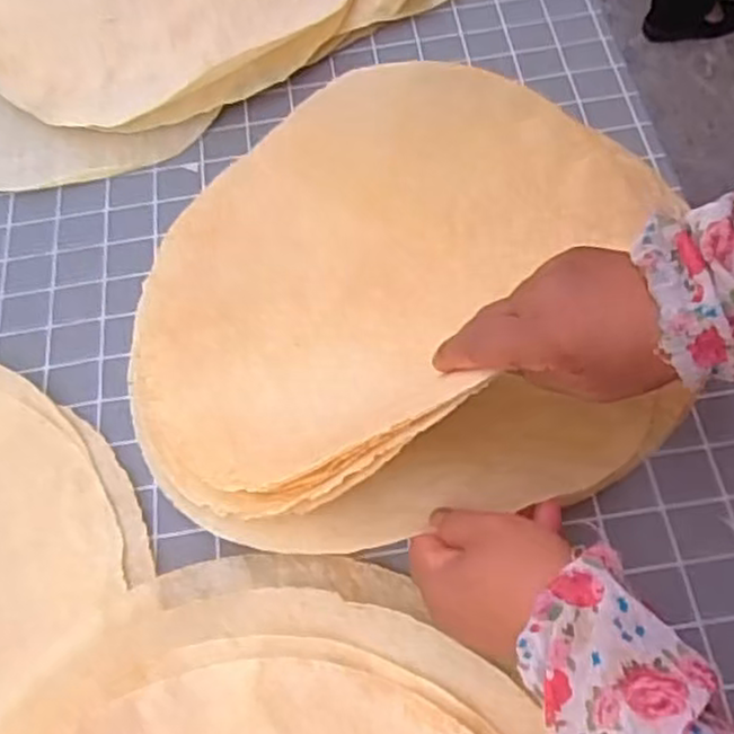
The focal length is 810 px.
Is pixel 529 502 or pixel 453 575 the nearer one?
pixel 453 575

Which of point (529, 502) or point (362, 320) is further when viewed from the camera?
point (362, 320)

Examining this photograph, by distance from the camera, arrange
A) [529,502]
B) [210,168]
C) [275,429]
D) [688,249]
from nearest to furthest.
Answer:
[688,249] → [529,502] → [275,429] → [210,168]

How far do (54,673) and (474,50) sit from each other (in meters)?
0.58

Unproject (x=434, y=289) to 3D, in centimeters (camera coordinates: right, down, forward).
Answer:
(4.7, -5.5, 56.3)

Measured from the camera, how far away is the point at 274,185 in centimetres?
61.0

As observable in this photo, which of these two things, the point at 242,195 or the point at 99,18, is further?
the point at 99,18

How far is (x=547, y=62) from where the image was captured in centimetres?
69.0

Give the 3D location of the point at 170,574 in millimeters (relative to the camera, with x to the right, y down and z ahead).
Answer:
(-119, 125, 493)

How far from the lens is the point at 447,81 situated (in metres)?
0.56

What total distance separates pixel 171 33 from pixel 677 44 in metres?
1.29

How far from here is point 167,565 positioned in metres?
0.51

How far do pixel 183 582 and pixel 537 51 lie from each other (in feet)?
1.71

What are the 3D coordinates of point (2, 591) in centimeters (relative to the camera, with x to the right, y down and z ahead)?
(-22.6, 13.9, 50.7)

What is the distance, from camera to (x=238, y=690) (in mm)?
463

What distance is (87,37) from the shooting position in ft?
2.28

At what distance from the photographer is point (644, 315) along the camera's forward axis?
373 mm

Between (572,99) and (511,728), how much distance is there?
48.3 cm

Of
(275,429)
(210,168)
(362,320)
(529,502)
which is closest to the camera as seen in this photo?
(529,502)

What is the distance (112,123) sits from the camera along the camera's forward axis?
2.188 ft

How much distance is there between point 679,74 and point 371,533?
150.4cm

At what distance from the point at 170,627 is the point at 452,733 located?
0.565ft

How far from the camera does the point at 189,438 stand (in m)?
0.52
